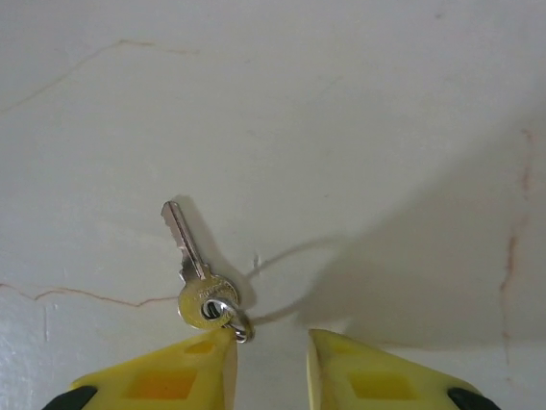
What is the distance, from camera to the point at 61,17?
0.301ft

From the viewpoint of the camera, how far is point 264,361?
99mm

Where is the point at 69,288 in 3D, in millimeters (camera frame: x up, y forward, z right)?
(-23, 104, -57)

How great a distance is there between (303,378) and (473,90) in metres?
0.081

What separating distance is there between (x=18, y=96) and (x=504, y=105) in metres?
0.117

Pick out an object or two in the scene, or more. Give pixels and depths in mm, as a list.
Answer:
- key [193,265]: 97 mm

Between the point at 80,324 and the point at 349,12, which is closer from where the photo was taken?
the point at 349,12

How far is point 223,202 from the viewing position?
0.094 metres

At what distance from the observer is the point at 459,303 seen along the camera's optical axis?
90 mm

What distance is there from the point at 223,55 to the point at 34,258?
7.6 cm

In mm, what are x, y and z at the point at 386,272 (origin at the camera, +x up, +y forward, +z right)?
(-16, 91, 27)

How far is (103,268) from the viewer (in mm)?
101

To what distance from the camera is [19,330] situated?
0.356 feet

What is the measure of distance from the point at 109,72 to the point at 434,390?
0.098 metres

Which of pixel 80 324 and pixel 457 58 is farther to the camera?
pixel 80 324

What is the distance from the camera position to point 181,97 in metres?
0.091

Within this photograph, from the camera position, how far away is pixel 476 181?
85mm
